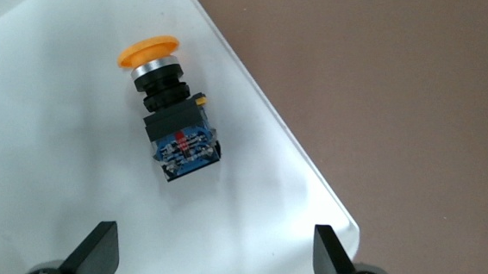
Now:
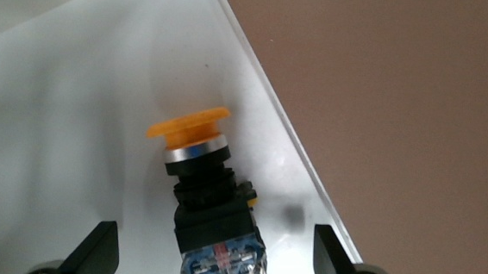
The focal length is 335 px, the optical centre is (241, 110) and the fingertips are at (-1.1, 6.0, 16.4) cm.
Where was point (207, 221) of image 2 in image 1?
[167, 116]
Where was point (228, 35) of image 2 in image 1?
out of view
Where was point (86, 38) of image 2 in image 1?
[67, 7]
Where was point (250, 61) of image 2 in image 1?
[194, 5]
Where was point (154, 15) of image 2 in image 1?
out of view
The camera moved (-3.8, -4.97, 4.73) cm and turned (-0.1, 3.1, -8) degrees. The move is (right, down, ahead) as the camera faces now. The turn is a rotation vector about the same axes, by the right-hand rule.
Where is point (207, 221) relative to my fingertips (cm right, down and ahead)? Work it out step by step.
Same point in image 1: (167, 116)
Lens distortion: small
Without the rotation = (167, 116) rotated by (0.1, -3.1, 8) degrees = (148, 104)
Disparity in y = 104 - 221 = -117 px
Pixels from centre = 104 - 110 = -6 px
Depth = (focal length · move down - pixels from centre · move ahead) / disparity = (335 · (-4.97) - (-6) · 4.73) / (-117) = (-1664.95 - (-28.38)) / (-117) = -1636.57 / (-117) = 14.0 cm
Right of the camera = (x - centre x) · depth / focal length = (207 - 241) · 14.0 / 335 = -1.4 cm
Down from the camera = (y - centre y) · depth / focal length = (221 - 110) · 14.0 / 335 = 4.6 cm
Offset = (right, down, depth) - fingertips = (-1.4, 4.6, 14.0) - (-1.1, 6.0, 16.4) = (-0.3, -1.4, -2.4) cm
Would the fingertips close on that exact spot? maybe
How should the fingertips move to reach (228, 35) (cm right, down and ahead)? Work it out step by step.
Same point in image 1: out of view, so can't triangulate
Depth by eye ≈ 17.4 cm
Right of the camera = (x - centre x) · depth / focal length = (228 - 241) · 17.4 / 335 = -0.7 cm
Down from the camera = (y - centre y) · depth / focal length = (35 - 110) · 17.4 / 335 = -3.9 cm
Offset = (right, down, depth) - fingertips = (-0.7, -3.9, 17.4) - (-1.1, 6.0, 16.4) = (0.4, -9.9, 1.0) cm
Would the fingertips close on that exact spot? no
